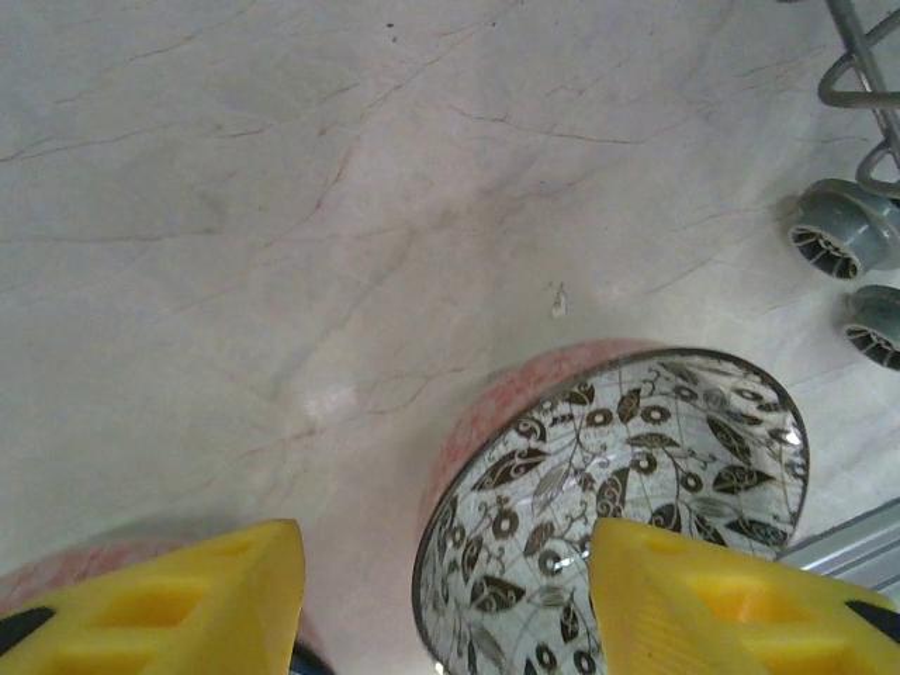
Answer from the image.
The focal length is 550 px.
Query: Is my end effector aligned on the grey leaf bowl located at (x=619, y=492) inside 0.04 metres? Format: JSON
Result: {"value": false}
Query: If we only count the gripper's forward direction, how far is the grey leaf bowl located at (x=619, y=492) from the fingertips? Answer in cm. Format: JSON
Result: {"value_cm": 8.6}
